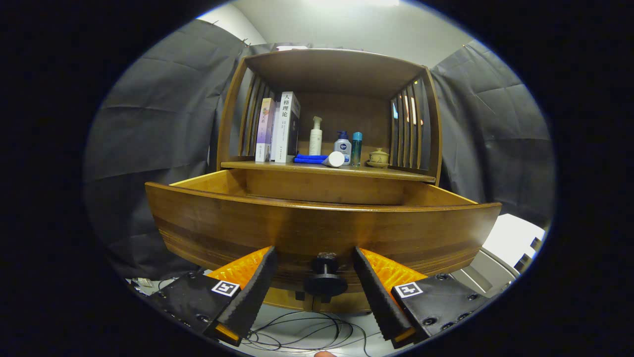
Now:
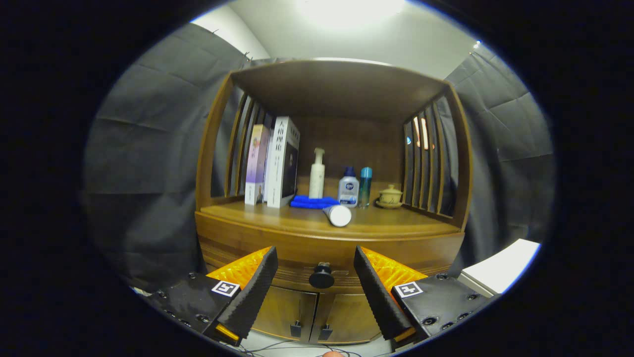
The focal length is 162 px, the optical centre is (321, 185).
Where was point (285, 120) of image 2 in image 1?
[290, 94]
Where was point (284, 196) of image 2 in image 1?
[289, 154]
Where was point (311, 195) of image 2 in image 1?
[311, 154]
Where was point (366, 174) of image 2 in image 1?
[358, 137]
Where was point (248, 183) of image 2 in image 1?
[259, 143]
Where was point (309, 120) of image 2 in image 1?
[307, 95]
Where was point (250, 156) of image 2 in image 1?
[261, 122]
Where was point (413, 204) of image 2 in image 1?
[399, 165]
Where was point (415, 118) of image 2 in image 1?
[399, 95]
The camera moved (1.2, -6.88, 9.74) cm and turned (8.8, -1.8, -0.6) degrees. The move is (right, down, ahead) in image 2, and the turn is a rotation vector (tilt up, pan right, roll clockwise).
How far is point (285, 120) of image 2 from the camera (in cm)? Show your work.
Match in image 1: (290, 94)
Lens distortion: too large to triangulate
Estimated depth ≈ 38.8 cm
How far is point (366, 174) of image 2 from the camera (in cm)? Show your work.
Match in image 1: (358, 137)
Lens distortion: too large to triangulate
Estimated depth ≈ 47.8 cm
